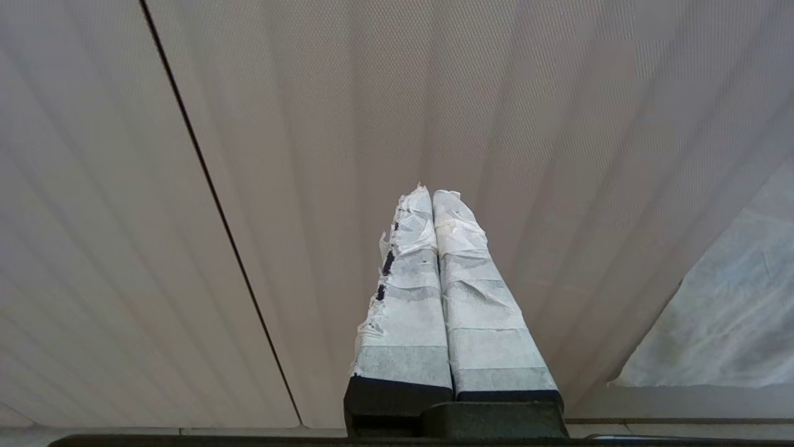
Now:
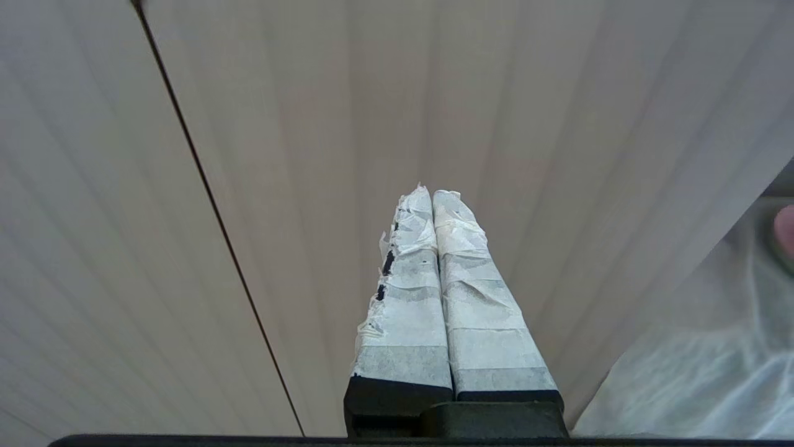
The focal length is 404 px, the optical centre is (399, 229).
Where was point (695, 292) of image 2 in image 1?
out of view
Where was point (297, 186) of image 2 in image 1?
out of view
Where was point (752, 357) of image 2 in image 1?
out of view
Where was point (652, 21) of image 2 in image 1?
out of view
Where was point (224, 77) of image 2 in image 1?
out of view
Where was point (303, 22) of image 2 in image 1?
out of view
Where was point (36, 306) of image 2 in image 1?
out of view
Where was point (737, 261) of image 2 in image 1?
out of view
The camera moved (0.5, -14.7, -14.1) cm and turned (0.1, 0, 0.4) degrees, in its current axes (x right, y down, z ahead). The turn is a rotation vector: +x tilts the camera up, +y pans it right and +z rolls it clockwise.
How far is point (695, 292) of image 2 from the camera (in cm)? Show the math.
In image 1: out of view, so can't triangulate
Depth ≈ 59.2 cm
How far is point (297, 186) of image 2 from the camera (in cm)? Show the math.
In image 1: out of view, so can't triangulate
Depth ≈ 29.8 cm
